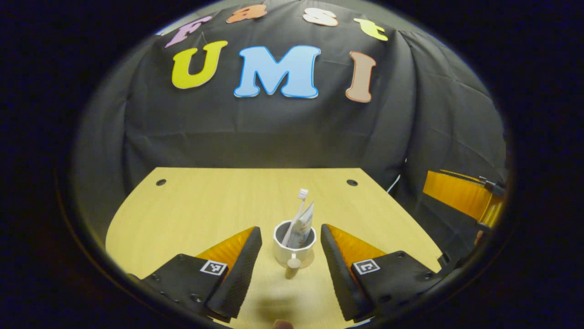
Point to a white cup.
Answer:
(294,253)

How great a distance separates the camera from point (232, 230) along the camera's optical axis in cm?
35.2

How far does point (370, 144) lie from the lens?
2.185 feet

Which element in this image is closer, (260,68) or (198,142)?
(260,68)

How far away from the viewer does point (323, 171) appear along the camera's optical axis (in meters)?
0.734

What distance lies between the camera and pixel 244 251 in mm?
87

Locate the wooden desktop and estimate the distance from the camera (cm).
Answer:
[205, 205], 41.3 cm

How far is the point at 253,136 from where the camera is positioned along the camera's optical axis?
23.88 inches

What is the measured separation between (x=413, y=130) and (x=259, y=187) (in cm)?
83.4

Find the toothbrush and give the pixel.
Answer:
[301, 195]

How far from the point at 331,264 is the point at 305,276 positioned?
257 mm

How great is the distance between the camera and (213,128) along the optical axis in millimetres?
559

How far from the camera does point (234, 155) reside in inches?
25.40

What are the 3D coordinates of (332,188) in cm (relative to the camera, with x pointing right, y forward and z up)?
(16.9, 60.4, -9.6)

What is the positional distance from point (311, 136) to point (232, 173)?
0.404 m

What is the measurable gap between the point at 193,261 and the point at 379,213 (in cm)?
58.0

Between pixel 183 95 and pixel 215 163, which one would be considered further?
pixel 215 163

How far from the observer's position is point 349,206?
498 mm

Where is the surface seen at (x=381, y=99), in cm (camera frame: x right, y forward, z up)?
(42.4, 53.1, 37.3)
